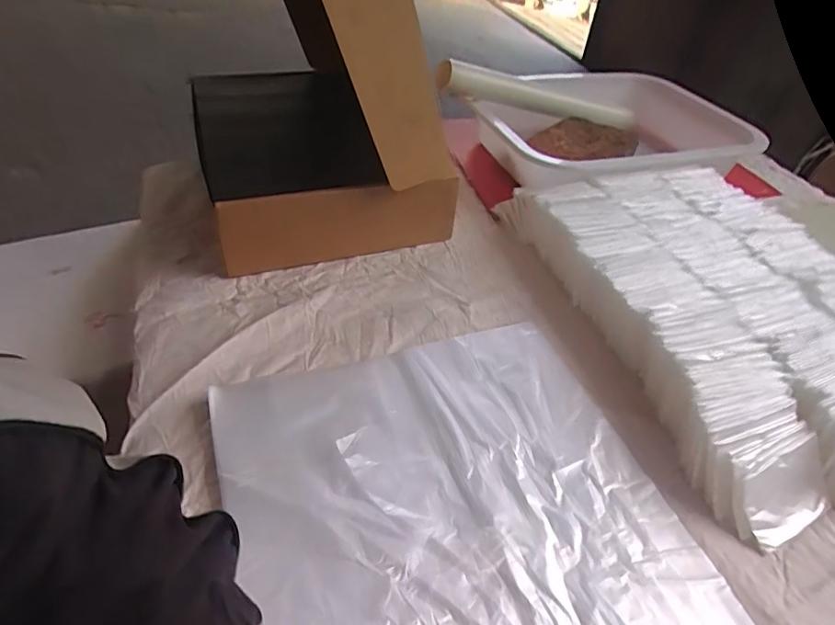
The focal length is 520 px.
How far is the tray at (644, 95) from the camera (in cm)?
75.3
